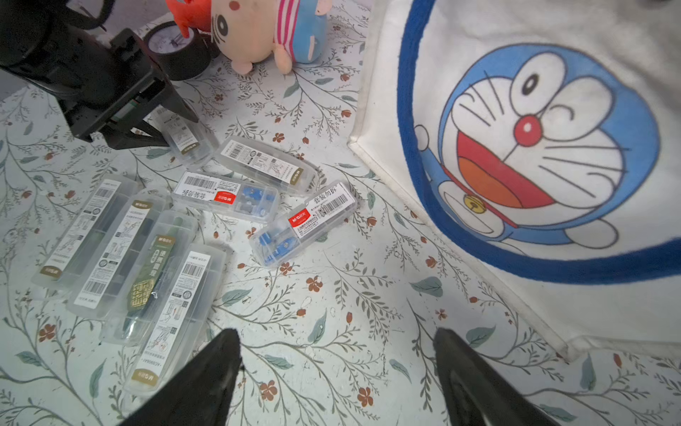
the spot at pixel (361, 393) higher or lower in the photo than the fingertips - Lower
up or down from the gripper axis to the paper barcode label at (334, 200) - Down
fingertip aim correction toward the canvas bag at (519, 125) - Right by 109mm and up by 65mm
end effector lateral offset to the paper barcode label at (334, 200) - Left by 6mm
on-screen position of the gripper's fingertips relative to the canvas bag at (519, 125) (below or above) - Below
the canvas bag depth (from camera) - 145mm
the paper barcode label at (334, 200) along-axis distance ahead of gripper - 195mm
